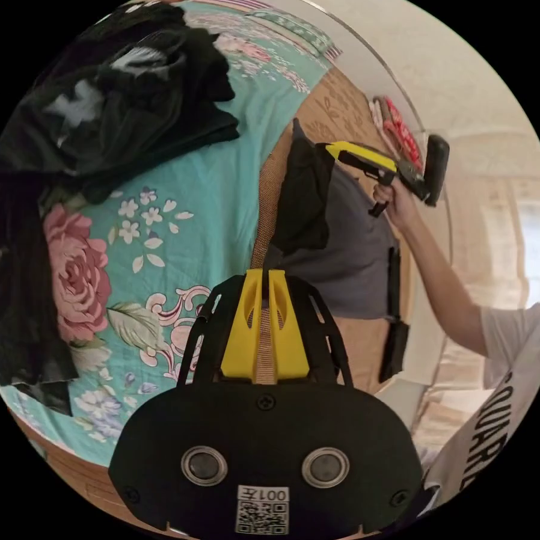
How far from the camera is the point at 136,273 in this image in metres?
0.13

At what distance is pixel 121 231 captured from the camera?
12.2 centimetres

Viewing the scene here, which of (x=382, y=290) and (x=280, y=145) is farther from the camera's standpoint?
(x=382, y=290)

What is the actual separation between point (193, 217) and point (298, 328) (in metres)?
0.15

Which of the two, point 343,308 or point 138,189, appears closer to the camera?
point 138,189

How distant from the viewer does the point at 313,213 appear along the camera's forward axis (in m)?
0.27

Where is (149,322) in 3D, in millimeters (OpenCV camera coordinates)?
(-115, 50, 133)

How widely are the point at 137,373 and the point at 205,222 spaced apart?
6.86 inches

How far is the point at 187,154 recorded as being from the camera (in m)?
0.16

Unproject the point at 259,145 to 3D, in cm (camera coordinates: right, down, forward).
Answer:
(-1.5, -18.2, 20.9)

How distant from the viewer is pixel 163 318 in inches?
5.55

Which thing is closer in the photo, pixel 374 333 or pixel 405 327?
pixel 374 333

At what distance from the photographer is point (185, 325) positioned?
5.95 inches

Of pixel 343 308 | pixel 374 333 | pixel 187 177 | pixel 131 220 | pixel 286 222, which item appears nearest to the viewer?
pixel 131 220

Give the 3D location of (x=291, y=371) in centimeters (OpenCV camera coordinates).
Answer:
(0.9, 4.1, 6.1)

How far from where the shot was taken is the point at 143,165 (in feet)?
0.39

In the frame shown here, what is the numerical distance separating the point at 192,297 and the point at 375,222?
0.53 meters

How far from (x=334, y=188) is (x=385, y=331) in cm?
51.1

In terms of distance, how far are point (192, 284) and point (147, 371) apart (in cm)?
10.3

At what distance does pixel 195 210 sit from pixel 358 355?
47.8 cm

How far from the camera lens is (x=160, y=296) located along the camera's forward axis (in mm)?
142

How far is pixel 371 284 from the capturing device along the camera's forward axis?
0.40 m

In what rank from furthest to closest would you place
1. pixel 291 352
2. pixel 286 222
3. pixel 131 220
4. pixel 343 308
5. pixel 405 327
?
pixel 405 327 → pixel 343 308 → pixel 286 222 → pixel 131 220 → pixel 291 352
